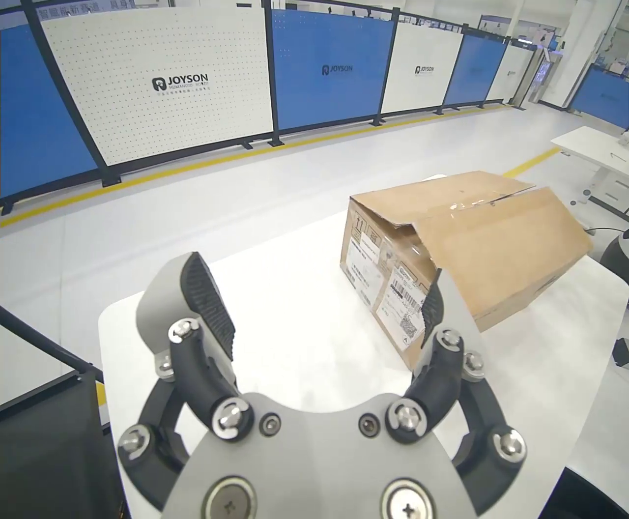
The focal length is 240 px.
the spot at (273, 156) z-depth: 229 centimeters.
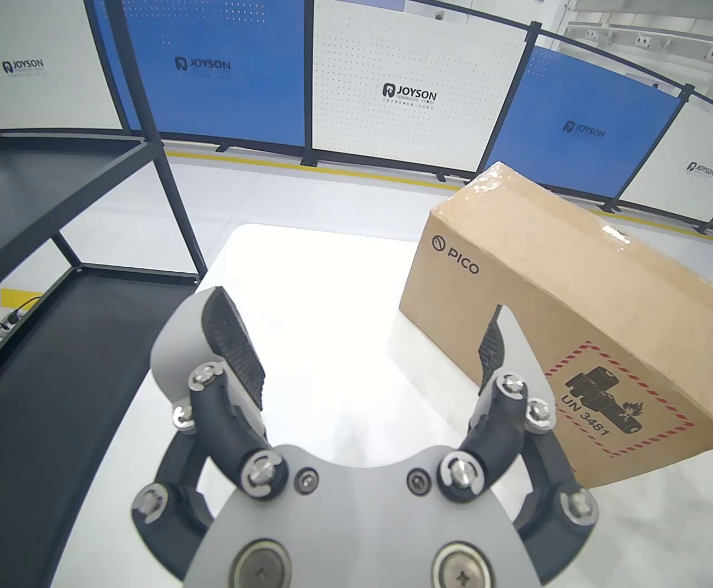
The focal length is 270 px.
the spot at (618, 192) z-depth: 243 centimeters.
